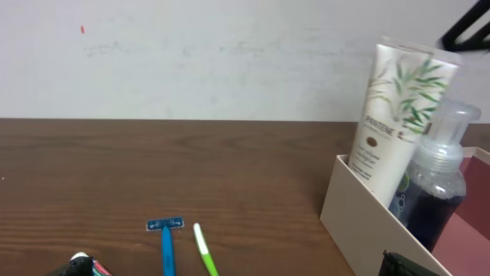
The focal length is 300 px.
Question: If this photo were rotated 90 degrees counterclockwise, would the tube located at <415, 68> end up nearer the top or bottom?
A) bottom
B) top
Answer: B

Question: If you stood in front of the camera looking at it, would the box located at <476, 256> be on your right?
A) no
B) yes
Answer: A

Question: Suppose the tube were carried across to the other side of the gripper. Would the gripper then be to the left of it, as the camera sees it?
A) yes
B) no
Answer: B

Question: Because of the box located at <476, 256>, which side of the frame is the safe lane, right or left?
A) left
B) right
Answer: A

